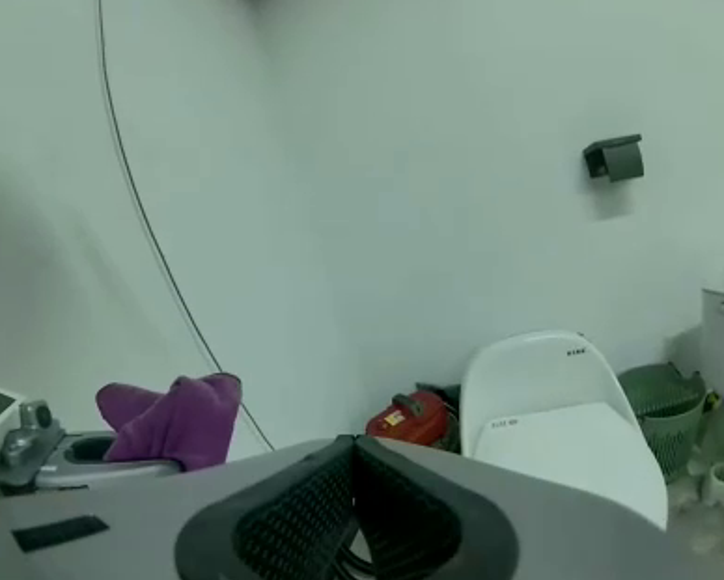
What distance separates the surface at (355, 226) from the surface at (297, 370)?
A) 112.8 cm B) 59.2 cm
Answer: B
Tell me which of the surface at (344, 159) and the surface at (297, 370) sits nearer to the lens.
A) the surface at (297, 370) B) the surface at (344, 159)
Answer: A
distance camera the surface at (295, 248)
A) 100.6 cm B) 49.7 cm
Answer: A
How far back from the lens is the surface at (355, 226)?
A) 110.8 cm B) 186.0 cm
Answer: A
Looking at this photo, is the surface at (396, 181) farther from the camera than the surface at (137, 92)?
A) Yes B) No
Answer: A
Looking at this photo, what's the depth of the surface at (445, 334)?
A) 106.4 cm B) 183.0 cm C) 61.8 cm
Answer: A
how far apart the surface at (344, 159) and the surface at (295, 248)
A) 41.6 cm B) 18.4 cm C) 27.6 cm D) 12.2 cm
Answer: A
